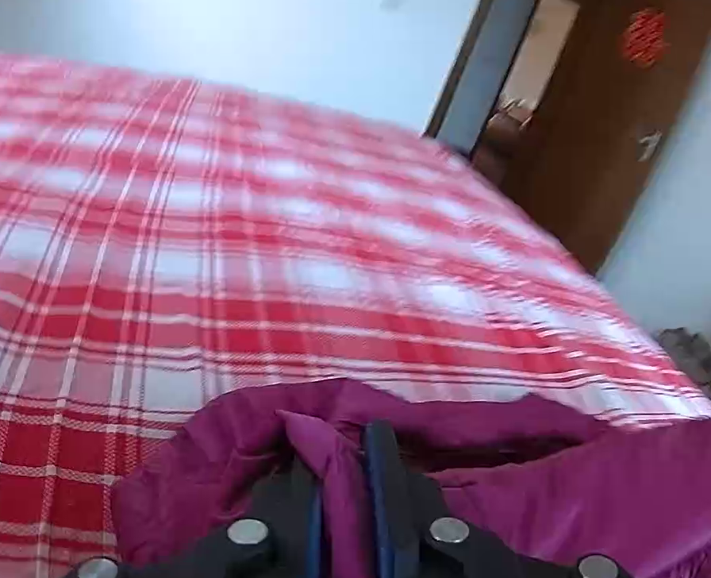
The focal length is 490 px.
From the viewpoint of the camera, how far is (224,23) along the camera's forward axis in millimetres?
1597

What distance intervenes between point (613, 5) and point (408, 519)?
2.486 m

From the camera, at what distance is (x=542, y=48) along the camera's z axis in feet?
7.117

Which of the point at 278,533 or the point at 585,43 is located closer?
the point at 278,533

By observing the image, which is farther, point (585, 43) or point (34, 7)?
point (585, 43)

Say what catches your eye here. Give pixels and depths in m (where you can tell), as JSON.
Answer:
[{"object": "brown door", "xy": [636, 102], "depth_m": 1.720}, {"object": "magenta jacket", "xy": [636, 476]}, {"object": "bed", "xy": [95, 270]}]

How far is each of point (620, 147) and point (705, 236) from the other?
544 millimetres

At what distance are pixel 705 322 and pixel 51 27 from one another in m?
2.712

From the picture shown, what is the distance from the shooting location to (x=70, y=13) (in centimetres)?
135.0

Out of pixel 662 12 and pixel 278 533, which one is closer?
pixel 278 533

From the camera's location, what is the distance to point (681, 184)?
63.70 inches

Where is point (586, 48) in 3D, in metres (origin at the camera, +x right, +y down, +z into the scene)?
(1.110, -1.151, 1.934)

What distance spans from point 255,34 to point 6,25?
98.8 centimetres

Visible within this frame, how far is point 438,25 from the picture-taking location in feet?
5.992

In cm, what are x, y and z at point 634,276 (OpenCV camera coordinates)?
(118.3, -5.5, 182.0)

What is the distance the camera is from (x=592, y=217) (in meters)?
1.958

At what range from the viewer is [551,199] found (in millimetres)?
2161

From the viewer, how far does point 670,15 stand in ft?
4.918
